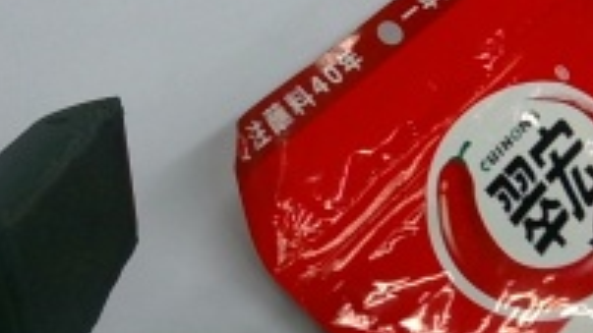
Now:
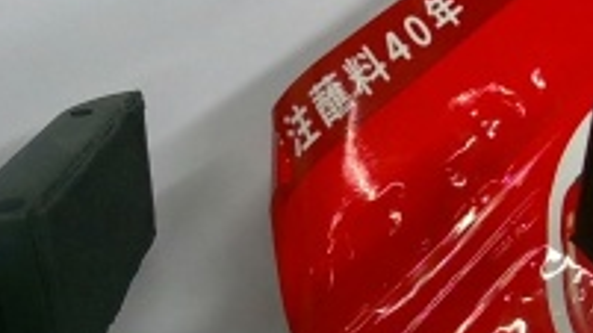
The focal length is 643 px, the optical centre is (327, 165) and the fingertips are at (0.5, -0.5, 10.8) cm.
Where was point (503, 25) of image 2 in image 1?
[391, 68]
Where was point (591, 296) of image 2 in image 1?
[459, 229]
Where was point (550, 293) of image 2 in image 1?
[429, 227]
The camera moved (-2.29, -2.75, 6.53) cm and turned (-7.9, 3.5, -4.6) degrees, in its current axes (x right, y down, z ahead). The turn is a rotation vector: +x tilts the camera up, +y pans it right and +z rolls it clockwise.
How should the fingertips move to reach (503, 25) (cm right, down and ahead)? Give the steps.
Match in image 1: (391, 68)
Lens distortion: small
With the camera's turn undone = (391, 68) rotated by (7.9, -3.5, 4.6) degrees = (364, -20)
Shift in x = 364 - 503 = -139 px
Pixels from centre = 364 - 327 = 37 px
Depth = (focal length * move right - pixels from centre * move ahead) / shift = (643 * (-2.29) - 37 * 6.53) / (-139) = (-1472.47 - 241.61) / (-139) = -1714.08 / (-139) = 12.3 cm
Right of the camera = (x - centre x) * depth / focal length = (503 - 327) * 12.3 / 643 = 3.4 cm
Down from the camera = (y - centre y) * depth / focal length = (25 - 165) * 12.3 / 643 = -2.7 cm
From the fingertips = (right, down, depth) - fingertips = (3.4, -2.7, 12.3) - (0.5, -0.5, 10.8) = (2.9, -2.2, 1.5) cm
Would the fingertips close on that exact spot? no
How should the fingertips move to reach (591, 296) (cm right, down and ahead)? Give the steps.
Match in image 1: (459, 229)
Lens distortion: small
With the camera's turn undone = (459, 229) rotated by (7.9, -3.5, 4.6) degrees = (416, 149)
Shift in x = 416 - 591 = -175 px
Pixels from centre = 416 - 327 = 89 px
Depth = (focal length * move right - pixels from centre * move ahead) / shift = (643 * (-2.29) - 89 * 6.53) / (-175) = (-1472.47 - 581.17) / (-175) = -2053.64 / (-175) = 11.7 cm
Right of the camera = (x - centre x) * depth / focal length = (591 - 327) * 11.7 / 643 = 4.8 cm
Down from the camera = (y - centre y) * depth / focal length = (296 - 165) * 11.7 / 643 = 2.4 cm
From the fingertips = (right, down, depth) - fingertips = (4.8, 2.4, 11.7) - (0.5, -0.5, 10.8) = (4.3, 2.9, 0.9) cm
Would the fingertips close on that exact spot? no
